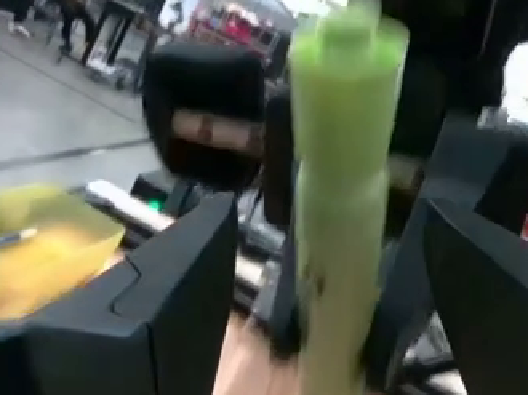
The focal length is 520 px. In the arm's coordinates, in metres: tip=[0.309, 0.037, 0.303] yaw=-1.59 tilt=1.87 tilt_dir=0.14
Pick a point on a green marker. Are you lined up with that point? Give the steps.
Green marker: pixel (348, 50)
Spot straight below the gripper: (323, 257)
Offset right in the picture ≈ -0.016 m, ignoring height (the point only appears right of the landing spot because of the viewpoint)
Offset up in the picture ≈ -0.022 m, ignoring height (the point only appears above the landing spot because of the viewpoint)
Picture right, in the arm's axes = (cos(yaw), sin(yaw)) = (cos(-1.59), sin(-1.59)) = (-0.019, -1.000)
Picture up, in the arm's axes = (-sin(yaw), cos(yaw)) = (1.000, -0.019)
Move = offset right · picture right + offset up · picture up = -0.016 · (-0.019, -1.000) + (-0.022) · (1.000, -0.019) = (-0.022, 0.016) m
Goal = tip + move = (0.309, 0.037) + (-0.022, 0.016) = (0.287, 0.053) m
Distance to move = √((-0.022)² + 0.016²) = 0.027 m
Lined up (within 0.02 m)? 0.027 ≥ 0.02, so no
